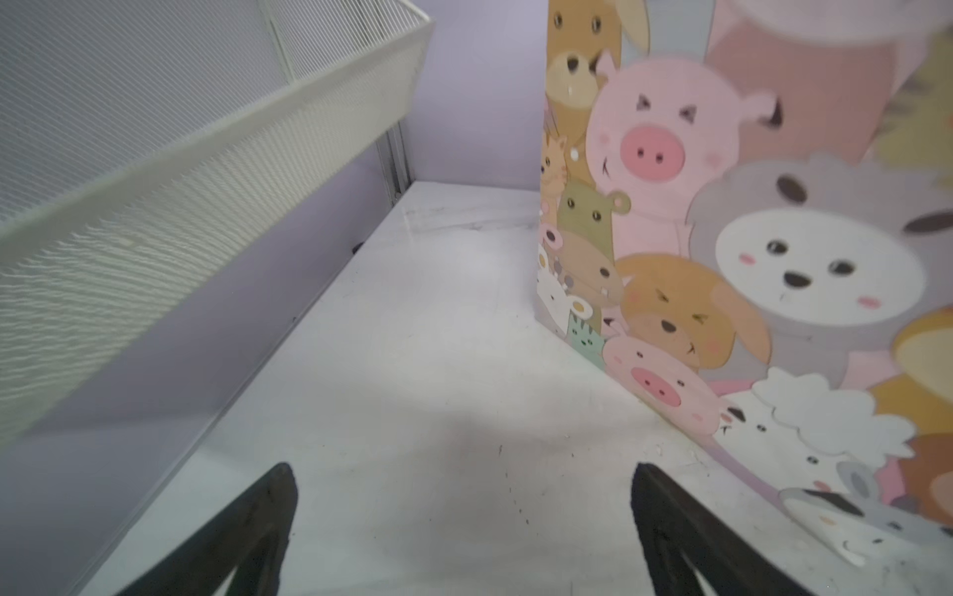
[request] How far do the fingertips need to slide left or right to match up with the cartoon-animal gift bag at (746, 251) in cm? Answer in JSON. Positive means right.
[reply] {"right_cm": 10.2}
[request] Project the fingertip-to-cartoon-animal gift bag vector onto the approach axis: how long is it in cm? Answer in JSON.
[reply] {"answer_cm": 5.2}
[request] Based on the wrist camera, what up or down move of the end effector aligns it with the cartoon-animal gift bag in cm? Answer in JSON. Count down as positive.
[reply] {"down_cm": -4.6}
